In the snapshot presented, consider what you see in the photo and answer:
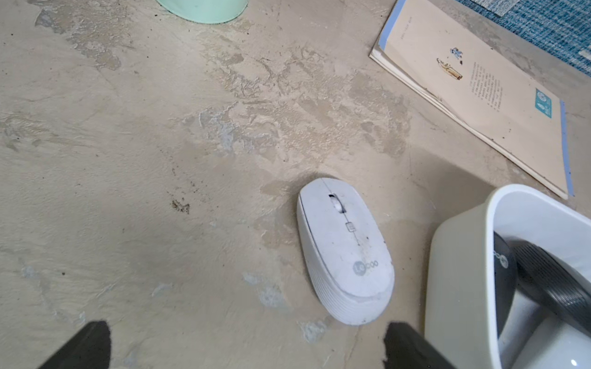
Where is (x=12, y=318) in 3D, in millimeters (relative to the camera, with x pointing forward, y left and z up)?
(153, 153, -68)

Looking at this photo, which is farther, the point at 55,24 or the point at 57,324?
the point at 55,24

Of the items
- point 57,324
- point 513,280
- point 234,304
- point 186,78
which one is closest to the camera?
point 57,324

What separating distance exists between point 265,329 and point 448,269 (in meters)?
0.135

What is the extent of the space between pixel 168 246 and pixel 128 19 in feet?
0.614

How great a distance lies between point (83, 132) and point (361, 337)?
23.7 centimetres

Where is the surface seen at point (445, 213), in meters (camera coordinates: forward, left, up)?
(0.311, -0.134, -0.023)

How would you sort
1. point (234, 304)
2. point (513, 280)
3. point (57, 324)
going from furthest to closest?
1. point (513, 280)
2. point (234, 304)
3. point (57, 324)

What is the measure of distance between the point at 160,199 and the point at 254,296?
0.089 m

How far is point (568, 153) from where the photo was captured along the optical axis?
0.430m

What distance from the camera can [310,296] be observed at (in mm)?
231

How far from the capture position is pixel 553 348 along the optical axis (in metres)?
0.270

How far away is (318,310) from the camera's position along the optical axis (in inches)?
9.02

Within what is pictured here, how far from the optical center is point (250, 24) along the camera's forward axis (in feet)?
0.975

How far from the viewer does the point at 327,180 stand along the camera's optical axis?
25.2 centimetres

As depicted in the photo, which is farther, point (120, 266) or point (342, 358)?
point (342, 358)

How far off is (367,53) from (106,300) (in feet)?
1.074

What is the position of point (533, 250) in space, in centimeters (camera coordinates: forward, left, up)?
(28.6, -18.8, -4.8)

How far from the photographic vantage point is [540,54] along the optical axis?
0.507 m

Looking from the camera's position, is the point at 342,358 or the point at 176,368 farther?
the point at 342,358

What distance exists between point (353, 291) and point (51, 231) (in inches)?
7.53

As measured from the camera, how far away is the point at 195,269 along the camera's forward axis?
0.202m

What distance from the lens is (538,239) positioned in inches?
11.47
